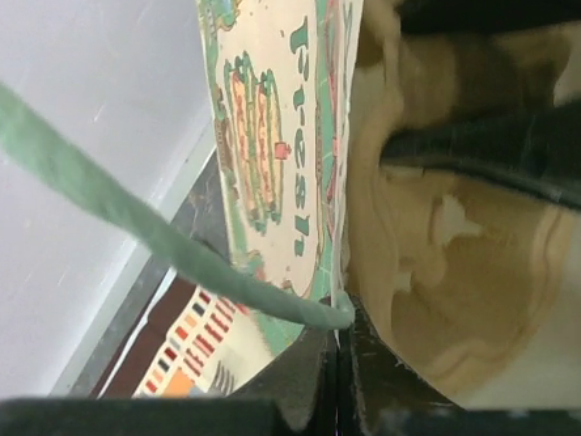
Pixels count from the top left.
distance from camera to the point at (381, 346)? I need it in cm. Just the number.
10
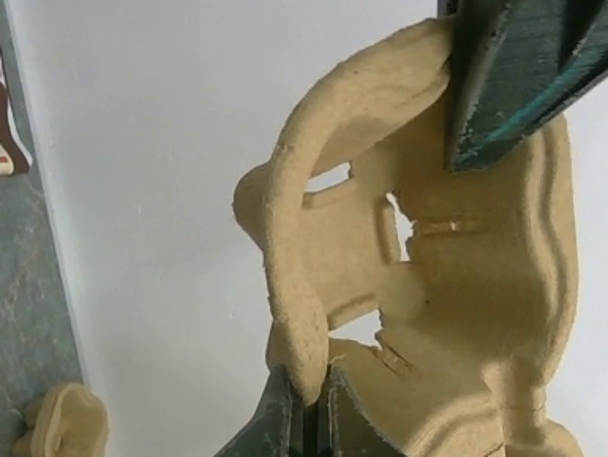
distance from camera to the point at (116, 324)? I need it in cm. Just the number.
79
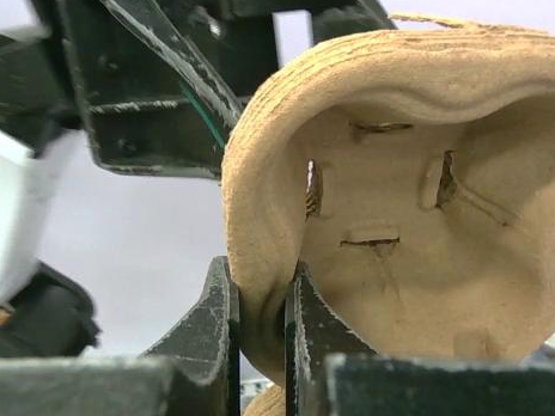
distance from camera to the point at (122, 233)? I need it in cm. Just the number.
72
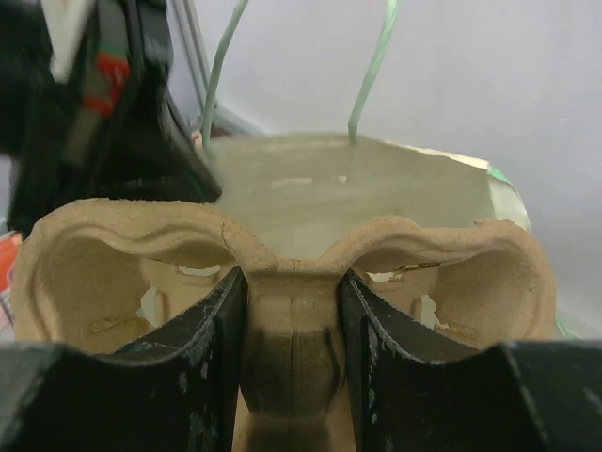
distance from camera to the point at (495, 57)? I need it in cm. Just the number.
34
